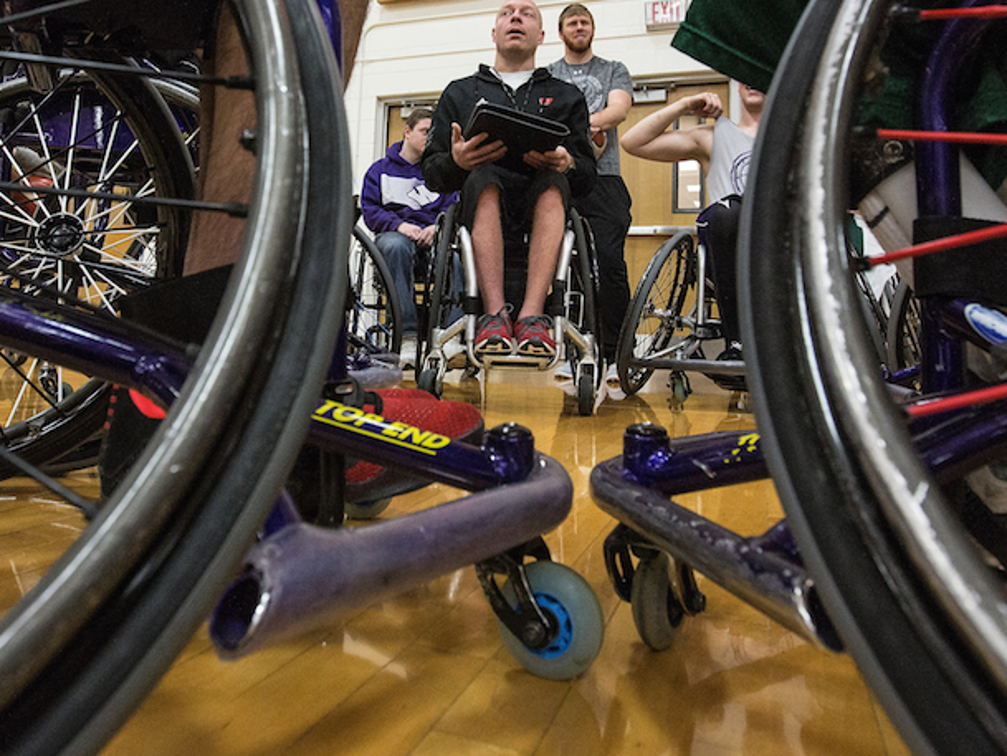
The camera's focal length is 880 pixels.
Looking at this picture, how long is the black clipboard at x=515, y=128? 0.28 m
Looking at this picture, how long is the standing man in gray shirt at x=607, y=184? 1.53 m
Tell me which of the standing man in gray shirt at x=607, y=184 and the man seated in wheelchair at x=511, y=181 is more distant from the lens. the standing man in gray shirt
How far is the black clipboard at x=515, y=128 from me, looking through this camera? 2.53 m
